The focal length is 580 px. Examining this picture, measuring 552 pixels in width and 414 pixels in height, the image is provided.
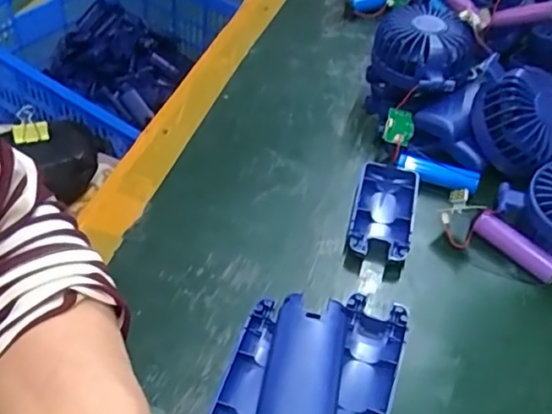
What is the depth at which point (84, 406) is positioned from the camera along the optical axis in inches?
9.22

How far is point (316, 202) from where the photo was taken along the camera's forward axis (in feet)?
1.531

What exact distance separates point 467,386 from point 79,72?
1.363m

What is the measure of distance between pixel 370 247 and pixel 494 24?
1.078 feet

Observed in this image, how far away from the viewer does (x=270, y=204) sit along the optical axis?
0.456 metres

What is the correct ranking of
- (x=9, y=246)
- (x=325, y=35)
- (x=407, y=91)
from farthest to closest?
(x=325, y=35)
(x=407, y=91)
(x=9, y=246)

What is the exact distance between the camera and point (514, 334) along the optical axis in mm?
394

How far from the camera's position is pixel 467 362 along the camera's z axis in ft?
1.232

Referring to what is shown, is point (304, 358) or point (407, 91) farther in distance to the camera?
point (407, 91)

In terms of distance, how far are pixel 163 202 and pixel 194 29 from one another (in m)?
1.093

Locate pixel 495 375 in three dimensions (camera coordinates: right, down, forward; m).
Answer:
(0.140, 0.108, 0.372)

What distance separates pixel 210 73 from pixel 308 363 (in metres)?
0.336

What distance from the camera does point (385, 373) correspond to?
0.359 m

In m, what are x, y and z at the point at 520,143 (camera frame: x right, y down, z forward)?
(0.188, -0.049, 0.449)

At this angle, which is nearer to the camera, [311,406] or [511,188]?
[311,406]

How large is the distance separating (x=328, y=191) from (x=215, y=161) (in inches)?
3.86

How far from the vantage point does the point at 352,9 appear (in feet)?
2.134

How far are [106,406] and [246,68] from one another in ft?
1.420

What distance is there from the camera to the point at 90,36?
1502mm

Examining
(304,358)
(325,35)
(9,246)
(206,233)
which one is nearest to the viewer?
(9,246)

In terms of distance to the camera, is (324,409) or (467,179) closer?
(324,409)

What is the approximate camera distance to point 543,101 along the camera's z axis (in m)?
0.470

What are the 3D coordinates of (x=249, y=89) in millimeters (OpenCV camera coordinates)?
(-25, -114, 565)
